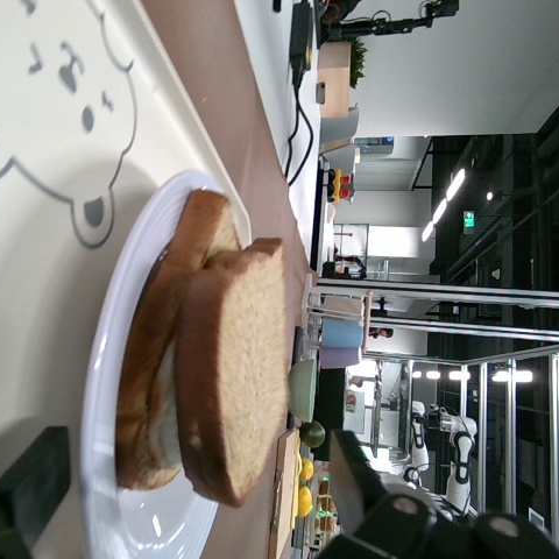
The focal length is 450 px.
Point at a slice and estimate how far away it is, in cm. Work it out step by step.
Location: (230, 354)
Edge pixels: (231, 252), (231, 504)
Size in pixels = 504 - 252 = 252 px
Real size: about 11.0 cm
Depth = focal length * real size / size in pixels = 450 * 11.0 / 252 = 19.6 cm
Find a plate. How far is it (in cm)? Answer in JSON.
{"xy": [164, 523], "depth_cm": 24.1}
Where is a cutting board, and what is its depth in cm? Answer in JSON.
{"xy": [287, 465], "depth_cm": 94.0}
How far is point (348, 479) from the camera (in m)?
0.124
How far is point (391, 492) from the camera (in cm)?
11.2
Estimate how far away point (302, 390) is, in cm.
92.4
